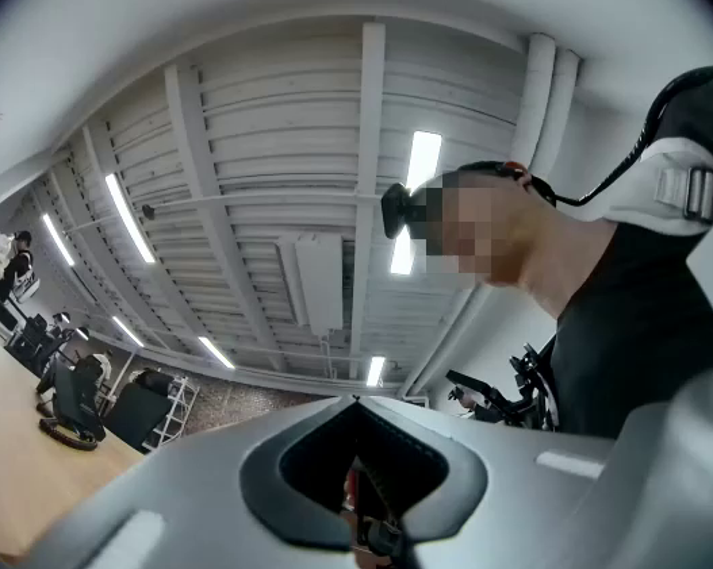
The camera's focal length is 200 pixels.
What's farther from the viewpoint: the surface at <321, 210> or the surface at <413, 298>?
The surface at <413, 298>

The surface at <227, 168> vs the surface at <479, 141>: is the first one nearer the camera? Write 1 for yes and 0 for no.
0

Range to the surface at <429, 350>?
9 ft

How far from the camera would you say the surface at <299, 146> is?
6 ft

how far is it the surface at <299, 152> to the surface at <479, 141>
6 ft

